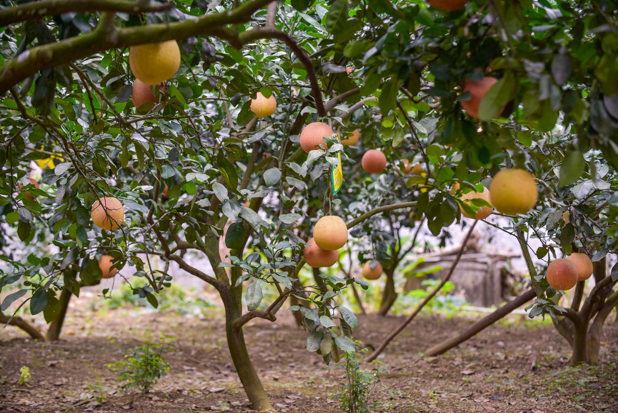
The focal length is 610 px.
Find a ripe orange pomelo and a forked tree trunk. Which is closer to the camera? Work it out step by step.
Ripe orange pomelo: pixel (154, 61), depth: about 176.9 cm
Forked tree trunk: pixel (59, 317), depth: about 423.3 cm
Compare the depths: 176.9 < 423.3
Closer: ripe orange pomelo
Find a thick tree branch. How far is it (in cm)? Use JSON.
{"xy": [297, 52], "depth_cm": 203.2}
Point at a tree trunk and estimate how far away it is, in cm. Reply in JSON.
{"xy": [480, 324], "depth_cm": 350.4}
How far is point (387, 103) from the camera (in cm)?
184.9
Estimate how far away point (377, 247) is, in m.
3.868
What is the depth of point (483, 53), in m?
1.752
